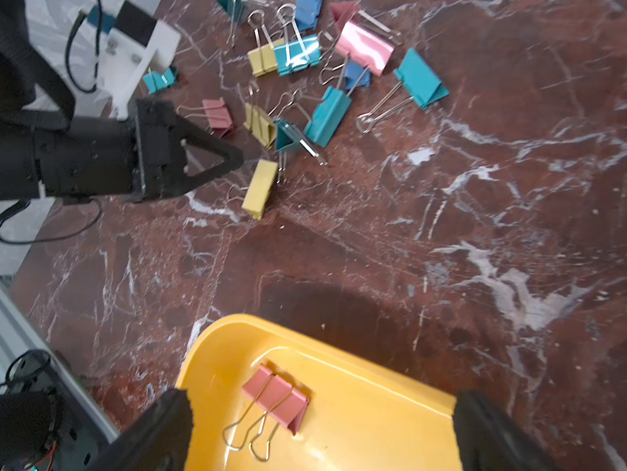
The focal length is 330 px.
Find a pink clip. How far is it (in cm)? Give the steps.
Position in the image: (287, 412)
Edges: (252, 376), (302, 417)
Size in pixels = sqrt((302 - 252)**2 + (417 - 376)**2) = 65 px
True size ~ 5.0 cm
Distance from the camera = focal length * true size / size in pixels = 330 * 5.0 / 65 = 25.4 cm
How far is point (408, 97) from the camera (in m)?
0.308
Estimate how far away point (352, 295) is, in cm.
27.3
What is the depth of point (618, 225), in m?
0.211
